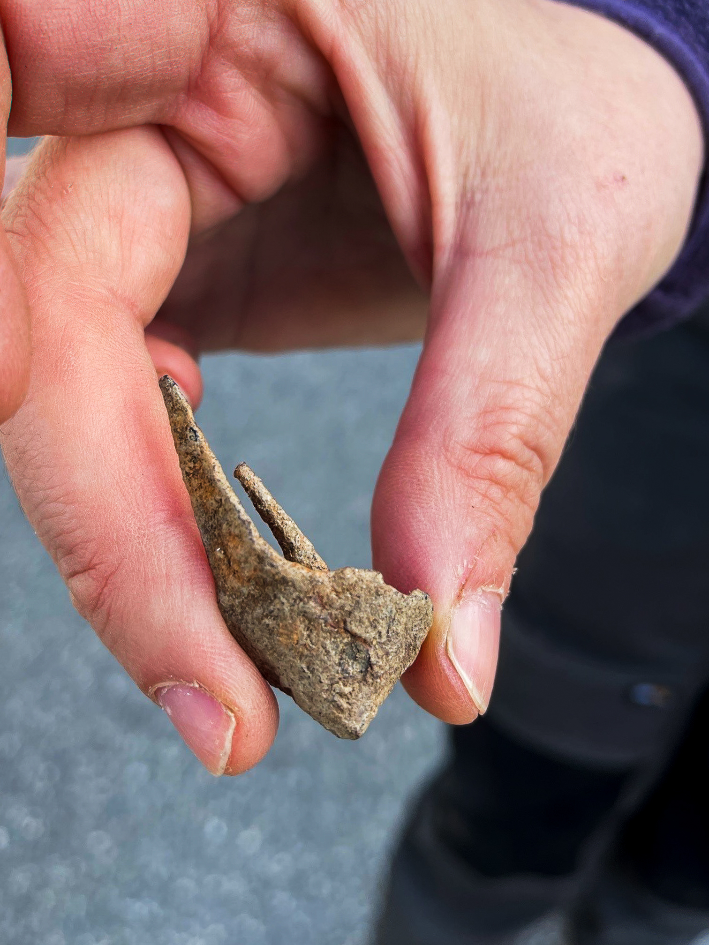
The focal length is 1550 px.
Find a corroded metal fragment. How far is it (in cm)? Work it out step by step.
Pixel: (296, 594)
Endpoints: (160, 381), (381, 701)
Span in the image = sqrt((381 - 160)^2 + (701 - 381)^2) = 389 px
Real span: about 4.8 cm
Depth = focal length * real span / span in the image = 1550 * 4.8 / 389 = 19.1 cm
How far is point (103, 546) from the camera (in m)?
0.20
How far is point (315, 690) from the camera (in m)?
0.19
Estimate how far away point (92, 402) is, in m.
0.20
